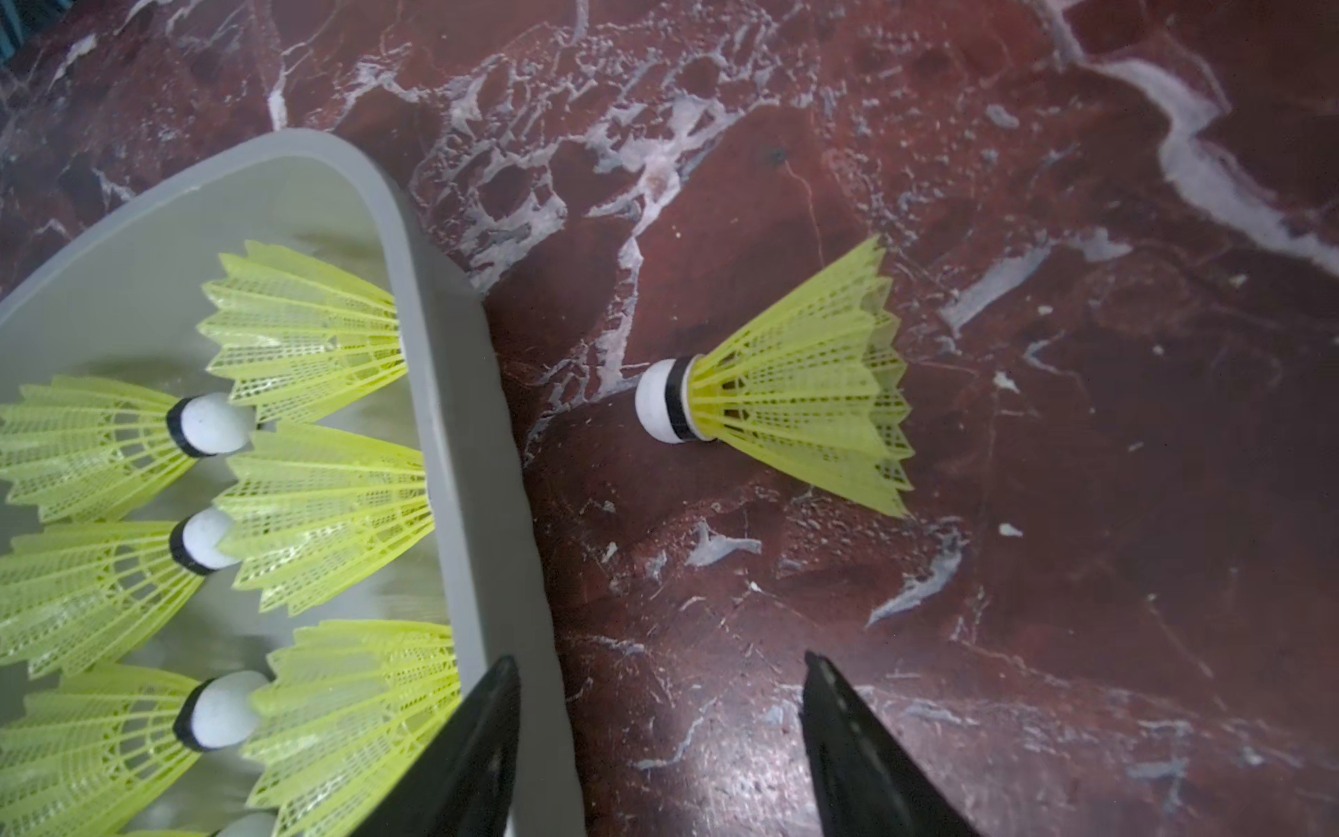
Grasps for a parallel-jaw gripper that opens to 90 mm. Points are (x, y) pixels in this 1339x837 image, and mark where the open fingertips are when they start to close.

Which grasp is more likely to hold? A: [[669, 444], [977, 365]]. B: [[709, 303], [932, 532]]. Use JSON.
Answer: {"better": "B", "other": "slips"}

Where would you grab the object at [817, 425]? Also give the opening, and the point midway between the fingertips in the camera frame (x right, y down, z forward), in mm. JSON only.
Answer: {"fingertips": [[766, 517], [823, 243]], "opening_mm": 73, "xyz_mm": [38, -9, 131]}

